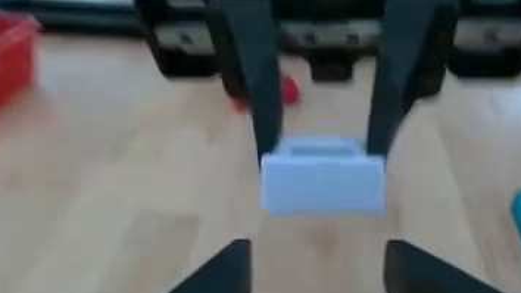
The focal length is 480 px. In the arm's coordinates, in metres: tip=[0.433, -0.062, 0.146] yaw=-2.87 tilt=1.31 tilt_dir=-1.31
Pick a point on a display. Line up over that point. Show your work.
Display: pixel (324, 178)
Where the gripper would land: below the image
Error right in the image ≈ 0.004 m
Error up in the image ≈ 0.029 m
Image right, in the arm's axes = (cos(yaw), sin(yaw)) = (cos(-2.87), sin(-2.87)) = (-0.963, -0.268)
Image up, in the arm's axes = (-sin(yaw), cos(yaw)) = (0.268, -0.963)
Move = error right × image right + error up × image up = 0.004 × (-0.963, -0.268) + 0.029 × (0.268, -0.963) = (0.004, -0.029) m
Goal = tip + move = (0.433, -0.062) + (0.004, -0.029) = (0.437, -0.091) m
Distance to move = √(0.004² + (-0.029)²) = 0.029 m
Already lined up (within 0.02 m)? 0.029 ≥ 0.02, so no
